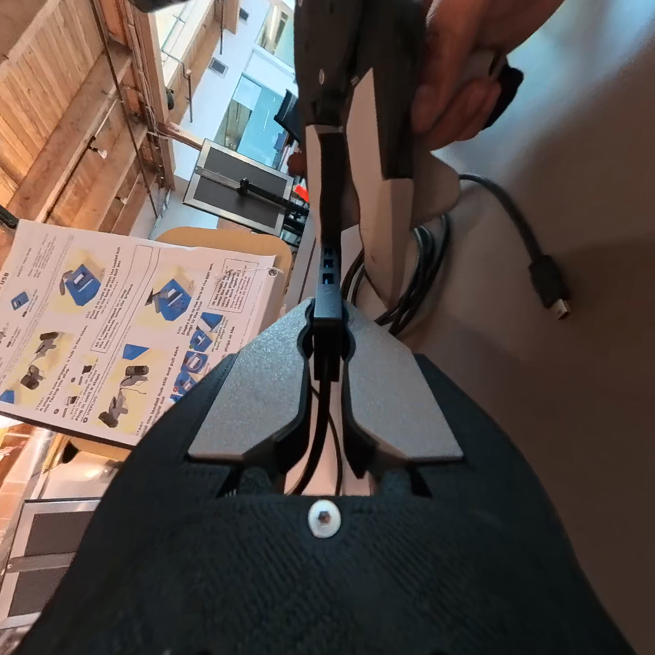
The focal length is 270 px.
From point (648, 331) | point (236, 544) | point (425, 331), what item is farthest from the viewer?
point (425, 331)

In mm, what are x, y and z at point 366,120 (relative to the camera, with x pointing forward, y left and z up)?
(117, -17, 88)

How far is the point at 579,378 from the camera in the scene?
10.9cm

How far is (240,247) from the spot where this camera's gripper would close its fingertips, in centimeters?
32.1

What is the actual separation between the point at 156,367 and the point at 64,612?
37.1cm

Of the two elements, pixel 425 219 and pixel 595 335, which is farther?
pixel 425 219

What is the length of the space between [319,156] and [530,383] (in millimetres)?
165

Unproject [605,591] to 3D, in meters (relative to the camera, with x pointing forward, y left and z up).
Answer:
(0.087, -0.088, -0.083)

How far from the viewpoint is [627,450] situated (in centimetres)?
9.2

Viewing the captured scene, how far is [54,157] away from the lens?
3.40 m

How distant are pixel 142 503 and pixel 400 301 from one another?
20.5 centimetres

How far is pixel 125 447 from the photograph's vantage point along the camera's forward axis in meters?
0.33

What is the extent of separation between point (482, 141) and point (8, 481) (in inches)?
243.24

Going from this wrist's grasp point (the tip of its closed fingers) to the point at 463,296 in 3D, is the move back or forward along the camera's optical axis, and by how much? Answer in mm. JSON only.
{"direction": "forward", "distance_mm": 25}

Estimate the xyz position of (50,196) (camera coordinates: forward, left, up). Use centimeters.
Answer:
(333.9, 336.4, 159.4)

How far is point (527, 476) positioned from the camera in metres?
0.06

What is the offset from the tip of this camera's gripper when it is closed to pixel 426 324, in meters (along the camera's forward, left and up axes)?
(0.049, -0.073, -0.013)

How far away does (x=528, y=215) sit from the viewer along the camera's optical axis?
0.498ft

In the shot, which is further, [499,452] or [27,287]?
[27,287]

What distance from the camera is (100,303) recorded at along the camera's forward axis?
0.41 m

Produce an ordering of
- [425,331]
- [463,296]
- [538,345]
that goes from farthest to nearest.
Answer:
1. [425,331]
2. [463,296]
3. [538,345]

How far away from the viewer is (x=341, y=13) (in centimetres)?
11.1

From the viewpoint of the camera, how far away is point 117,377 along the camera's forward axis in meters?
0.36

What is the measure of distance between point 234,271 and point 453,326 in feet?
1.07

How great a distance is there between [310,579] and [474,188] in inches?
9.26

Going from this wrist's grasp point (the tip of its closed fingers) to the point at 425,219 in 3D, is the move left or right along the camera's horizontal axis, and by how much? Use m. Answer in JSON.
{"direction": "right", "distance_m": 0.051}
